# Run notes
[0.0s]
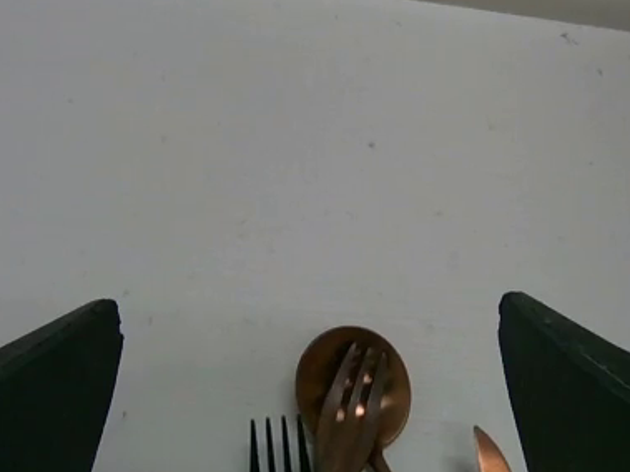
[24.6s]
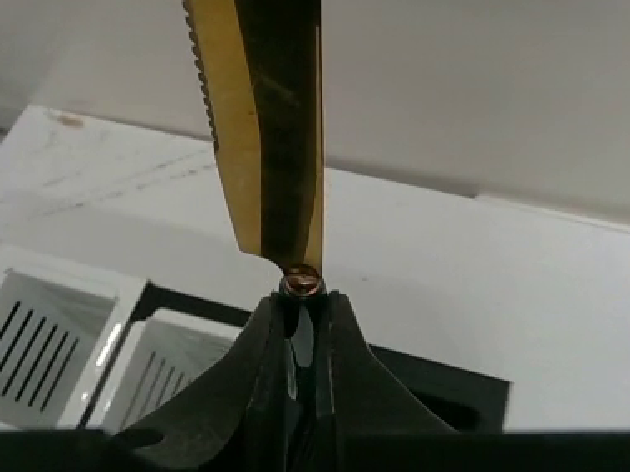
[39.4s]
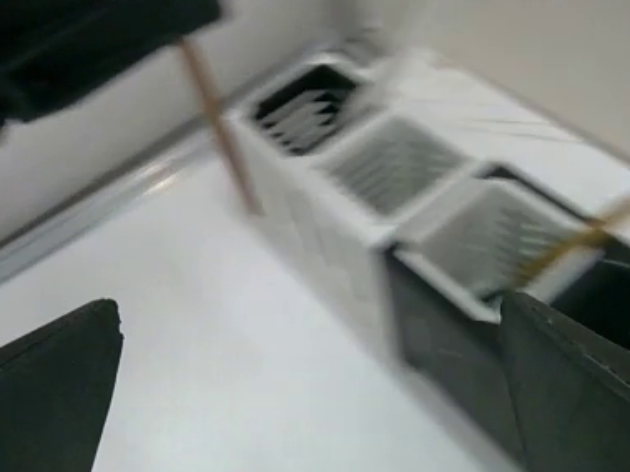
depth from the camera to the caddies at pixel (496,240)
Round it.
Maybe 45 cm.
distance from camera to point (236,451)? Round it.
Roughly 47 cm from the viewpoint.
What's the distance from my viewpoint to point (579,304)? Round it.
Roughly 35 cm.
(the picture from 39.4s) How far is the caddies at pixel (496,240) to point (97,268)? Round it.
approx 37 cm
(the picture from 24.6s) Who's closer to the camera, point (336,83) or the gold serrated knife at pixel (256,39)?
The gold serrated knife at pixel (256,39).
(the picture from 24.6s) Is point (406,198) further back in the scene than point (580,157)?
yes
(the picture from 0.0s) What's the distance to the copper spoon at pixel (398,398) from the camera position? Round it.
It's roughly 27 cm from the lens.
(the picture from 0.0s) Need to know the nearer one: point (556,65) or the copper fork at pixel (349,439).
The nearer one is the copper fork at pixel (349,439).
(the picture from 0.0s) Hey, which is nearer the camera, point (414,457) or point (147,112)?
Point (414,457).
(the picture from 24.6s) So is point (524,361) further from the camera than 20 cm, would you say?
yes
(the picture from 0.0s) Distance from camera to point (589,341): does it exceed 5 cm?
yes
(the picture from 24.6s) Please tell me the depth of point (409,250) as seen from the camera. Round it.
About 46 cm from the camera.
